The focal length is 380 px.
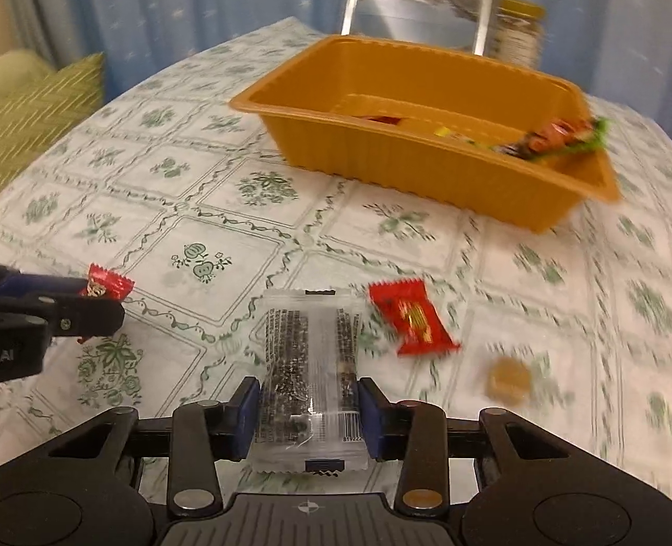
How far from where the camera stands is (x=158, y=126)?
375 mm

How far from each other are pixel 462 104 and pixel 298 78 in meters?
0.171

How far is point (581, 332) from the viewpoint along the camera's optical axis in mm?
196

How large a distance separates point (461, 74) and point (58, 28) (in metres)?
1.246

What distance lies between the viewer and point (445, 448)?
2.85 inches

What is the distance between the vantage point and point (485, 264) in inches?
9.17

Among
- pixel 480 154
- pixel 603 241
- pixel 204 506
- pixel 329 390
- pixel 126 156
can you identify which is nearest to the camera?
pixel 204 506

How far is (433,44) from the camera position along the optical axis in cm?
44.1

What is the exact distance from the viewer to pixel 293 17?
67.5 cm

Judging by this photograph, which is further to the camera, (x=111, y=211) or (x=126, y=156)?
(x=126, y=156)

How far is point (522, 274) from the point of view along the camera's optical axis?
227mm

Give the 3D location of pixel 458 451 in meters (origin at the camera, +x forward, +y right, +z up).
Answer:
(0.084, 0.030, -0.042)

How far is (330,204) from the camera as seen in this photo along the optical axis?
27.1cm

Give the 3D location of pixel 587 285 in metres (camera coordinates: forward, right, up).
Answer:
(0.222, 0.168, -0.006)

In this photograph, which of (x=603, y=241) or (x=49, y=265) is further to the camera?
(x=603, y=241)

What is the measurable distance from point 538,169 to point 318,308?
0.503ft

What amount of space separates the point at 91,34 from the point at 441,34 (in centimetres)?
107.9

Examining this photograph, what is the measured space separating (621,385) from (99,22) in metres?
1.322

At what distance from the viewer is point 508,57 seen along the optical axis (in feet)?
1.480

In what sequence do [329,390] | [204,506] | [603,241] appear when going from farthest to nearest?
[603,241], [329,390], [204,506]

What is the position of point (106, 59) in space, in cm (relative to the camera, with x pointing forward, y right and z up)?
(89.8, -67.4, 65.9)

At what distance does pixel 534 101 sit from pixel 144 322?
1.285ft

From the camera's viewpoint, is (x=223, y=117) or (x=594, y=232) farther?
(x=223, y=117)
